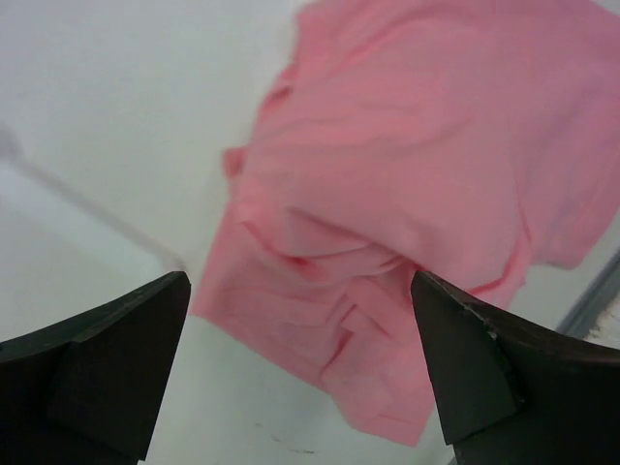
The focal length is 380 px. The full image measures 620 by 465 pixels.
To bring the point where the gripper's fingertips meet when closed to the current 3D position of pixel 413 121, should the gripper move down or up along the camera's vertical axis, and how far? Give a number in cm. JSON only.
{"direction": "up", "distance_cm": 8.7}

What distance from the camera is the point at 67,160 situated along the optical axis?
29.8 centimetres

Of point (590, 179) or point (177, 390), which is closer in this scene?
point (590, 179)

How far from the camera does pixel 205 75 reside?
277 millimetres

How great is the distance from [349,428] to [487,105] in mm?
288

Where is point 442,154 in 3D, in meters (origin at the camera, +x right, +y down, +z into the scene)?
(0.079, -0.051, 0.230)

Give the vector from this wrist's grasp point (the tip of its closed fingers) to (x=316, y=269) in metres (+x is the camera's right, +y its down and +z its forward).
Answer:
(0.008, 0.005, 0.105)

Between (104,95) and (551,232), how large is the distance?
34.4 centimetres

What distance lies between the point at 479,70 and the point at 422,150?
0.059 metres

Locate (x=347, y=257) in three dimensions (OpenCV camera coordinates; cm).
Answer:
(2.3, 1.3, 24.8)

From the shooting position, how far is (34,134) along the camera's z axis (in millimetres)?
295

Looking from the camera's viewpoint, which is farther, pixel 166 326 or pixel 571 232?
pixel 571 232

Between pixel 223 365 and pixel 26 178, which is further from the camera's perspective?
pixel 223 365

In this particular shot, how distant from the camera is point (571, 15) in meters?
0.250

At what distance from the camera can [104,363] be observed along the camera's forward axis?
0.091m

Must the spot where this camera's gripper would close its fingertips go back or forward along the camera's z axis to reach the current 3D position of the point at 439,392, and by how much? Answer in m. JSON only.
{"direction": "back", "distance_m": 0.028}

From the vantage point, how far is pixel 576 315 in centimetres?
30.2

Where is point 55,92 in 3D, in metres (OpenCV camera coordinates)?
(-0.197, -0.111, 0.286)

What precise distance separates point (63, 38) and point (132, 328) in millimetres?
278

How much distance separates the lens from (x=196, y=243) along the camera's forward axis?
308 mm

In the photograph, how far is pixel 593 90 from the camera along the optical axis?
0.258 m

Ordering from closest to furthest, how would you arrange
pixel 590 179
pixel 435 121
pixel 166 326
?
1. pixel 166 326
2. pixel 435 121
3. pixel 590 179

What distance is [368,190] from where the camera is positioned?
227mm

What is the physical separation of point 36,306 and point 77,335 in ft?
1.024

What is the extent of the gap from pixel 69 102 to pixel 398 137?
0.250m

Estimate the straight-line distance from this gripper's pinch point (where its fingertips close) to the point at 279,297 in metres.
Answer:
0.157

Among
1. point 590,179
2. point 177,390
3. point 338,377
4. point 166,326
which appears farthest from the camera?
point 177,390
